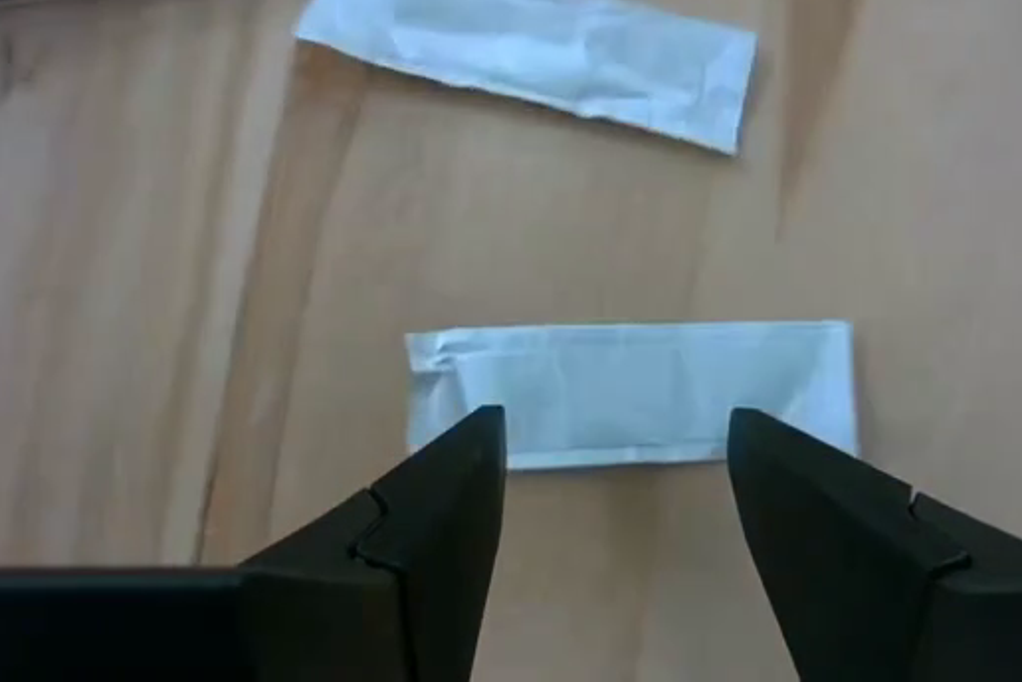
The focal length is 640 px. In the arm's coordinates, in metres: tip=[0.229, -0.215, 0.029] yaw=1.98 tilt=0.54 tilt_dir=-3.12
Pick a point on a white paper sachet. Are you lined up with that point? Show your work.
White paper sachet: at (616, 393)
Going straight down, the gripper lands at: (587, 440)
Error right in the picture ~ 0.006 m
Error up in the picture ~ 0.009 m
Picture right, in the arm's axes = (cos(yaw), sin(yaw)) = (cos(1.98), sin(1.98)) = (-0.398, 0.917)
Picture up, in the arm's axes = (-sin(yaw), cos(yaw)) = (-0.917, -0.398)
Move = error right * picture right + error up * picture up = 0.006 * (-0.398, 0.917) + 0.009 * (-0.917, -0.398) = (-0.011, 0.002) m
Target = tip + move = (0.229, -0.215) + (-0.011, 0.002) = (0.218, -0.213) m
Length of the move = sqrt((-0.011)**2 + 0.002**2) = 0.011 m
Lined up (within 0.02 m)? 0.011 < 0.02, so yes
